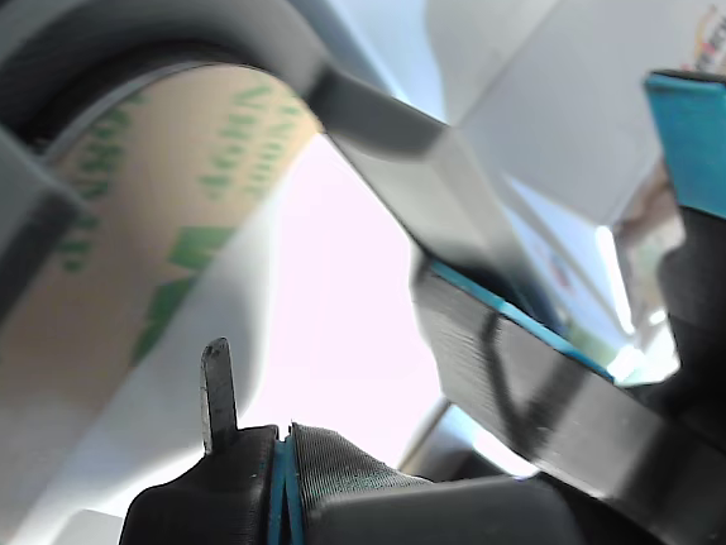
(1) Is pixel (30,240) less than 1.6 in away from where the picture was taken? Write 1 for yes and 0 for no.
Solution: 0
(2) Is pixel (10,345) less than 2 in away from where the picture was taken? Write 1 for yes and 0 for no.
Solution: 0
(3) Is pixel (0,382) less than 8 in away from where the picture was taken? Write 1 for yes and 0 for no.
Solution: 1
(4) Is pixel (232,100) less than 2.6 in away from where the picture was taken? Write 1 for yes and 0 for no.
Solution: 0
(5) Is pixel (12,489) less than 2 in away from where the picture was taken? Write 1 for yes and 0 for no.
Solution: 0
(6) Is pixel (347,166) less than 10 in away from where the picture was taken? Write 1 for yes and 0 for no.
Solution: 1
